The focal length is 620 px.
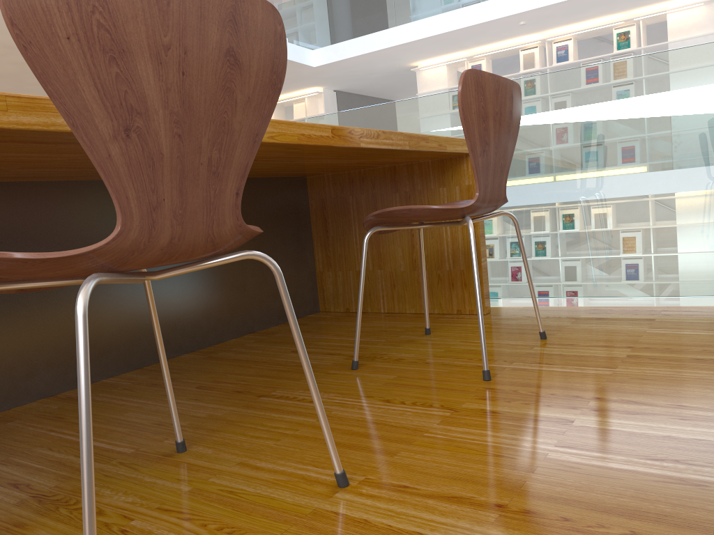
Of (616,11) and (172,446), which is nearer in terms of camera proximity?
(172,446)

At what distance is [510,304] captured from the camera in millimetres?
7280

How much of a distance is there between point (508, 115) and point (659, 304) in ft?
18.4

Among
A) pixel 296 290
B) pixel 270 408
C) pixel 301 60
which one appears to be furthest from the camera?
pixel 301 60

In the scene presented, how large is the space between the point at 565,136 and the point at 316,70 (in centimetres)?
688

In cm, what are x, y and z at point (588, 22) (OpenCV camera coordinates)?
(273, -290, 731)

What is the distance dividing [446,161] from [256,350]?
914 mm

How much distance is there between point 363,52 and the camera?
7776 millimetres

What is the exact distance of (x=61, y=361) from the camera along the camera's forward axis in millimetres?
1630

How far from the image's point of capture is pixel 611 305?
6648 millimetres

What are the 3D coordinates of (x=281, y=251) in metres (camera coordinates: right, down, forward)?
(-0.29, -0.06, 2.36)

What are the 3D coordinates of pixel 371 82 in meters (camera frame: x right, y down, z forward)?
(0.22, -2.87, 9.60)

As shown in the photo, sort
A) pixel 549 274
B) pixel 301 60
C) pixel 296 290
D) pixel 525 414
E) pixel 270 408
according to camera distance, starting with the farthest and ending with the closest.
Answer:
1. pixel 301 60
2. pixel 296 290
3. pixel 549 274
4. pixel 270 408
5. pixel 525 414

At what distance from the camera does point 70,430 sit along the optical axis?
1306 mm

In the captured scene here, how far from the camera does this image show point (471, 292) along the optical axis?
2167 millimetres

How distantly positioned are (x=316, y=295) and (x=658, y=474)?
1.78 meters

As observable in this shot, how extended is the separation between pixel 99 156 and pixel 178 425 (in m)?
0.62

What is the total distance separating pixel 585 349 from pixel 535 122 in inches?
34.9

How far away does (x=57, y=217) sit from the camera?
5.35 feet

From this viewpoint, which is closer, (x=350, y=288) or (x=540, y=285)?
(x=540, y=285)

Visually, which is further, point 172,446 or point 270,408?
point 270,408

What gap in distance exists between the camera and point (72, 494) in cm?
98

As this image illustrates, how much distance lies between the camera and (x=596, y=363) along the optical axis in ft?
4.71
